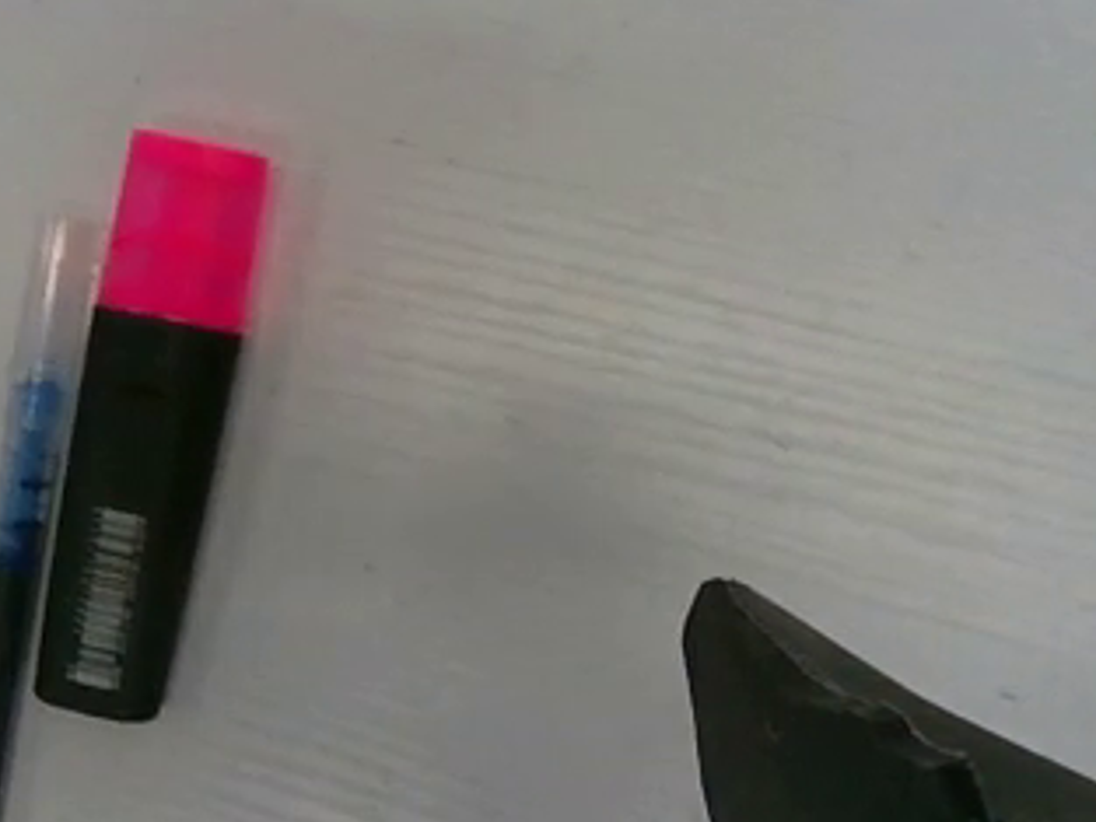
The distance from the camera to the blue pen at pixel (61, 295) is 10 in.
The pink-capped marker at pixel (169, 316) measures 1 in across.
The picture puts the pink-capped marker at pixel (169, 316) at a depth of 9 in.
